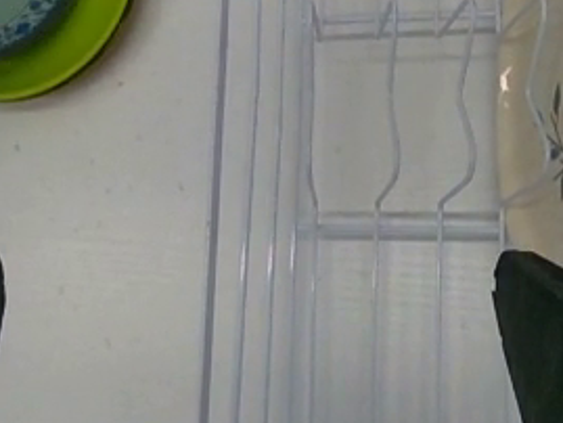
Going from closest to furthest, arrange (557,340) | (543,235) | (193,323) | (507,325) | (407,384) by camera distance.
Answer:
(557,340) → (507,325) → (543,235) → (407,384) → (193,323)

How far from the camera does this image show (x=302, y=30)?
455mm

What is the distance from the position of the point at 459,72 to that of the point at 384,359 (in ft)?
0.503

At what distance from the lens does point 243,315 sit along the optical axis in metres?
0.438

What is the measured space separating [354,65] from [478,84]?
6.6cm

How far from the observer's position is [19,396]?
1.508ft

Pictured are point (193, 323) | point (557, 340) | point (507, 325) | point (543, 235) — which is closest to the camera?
point (557, 340)

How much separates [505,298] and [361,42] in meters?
0.319

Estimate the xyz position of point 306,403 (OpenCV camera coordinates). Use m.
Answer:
(0.012, 0.096, 0.426)

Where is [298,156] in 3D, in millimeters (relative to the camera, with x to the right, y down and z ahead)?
(9, -30, 445)

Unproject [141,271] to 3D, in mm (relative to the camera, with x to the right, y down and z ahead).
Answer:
(-77, 32, 455)

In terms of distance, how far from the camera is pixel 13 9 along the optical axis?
0.458m

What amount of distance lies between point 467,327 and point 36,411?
0.236m

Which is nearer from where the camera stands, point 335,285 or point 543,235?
point 543,235

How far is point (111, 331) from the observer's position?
45.4 centimetres

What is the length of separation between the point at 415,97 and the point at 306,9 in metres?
0.080

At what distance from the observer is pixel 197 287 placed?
0.447 m

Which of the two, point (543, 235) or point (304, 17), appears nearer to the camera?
point (543, 235)

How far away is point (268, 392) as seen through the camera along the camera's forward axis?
16.94 inches

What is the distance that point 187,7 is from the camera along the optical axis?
18.59 inches

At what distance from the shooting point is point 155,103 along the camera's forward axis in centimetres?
46.8

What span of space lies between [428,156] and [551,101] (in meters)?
0.084

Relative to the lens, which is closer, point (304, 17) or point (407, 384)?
point (407, 384)
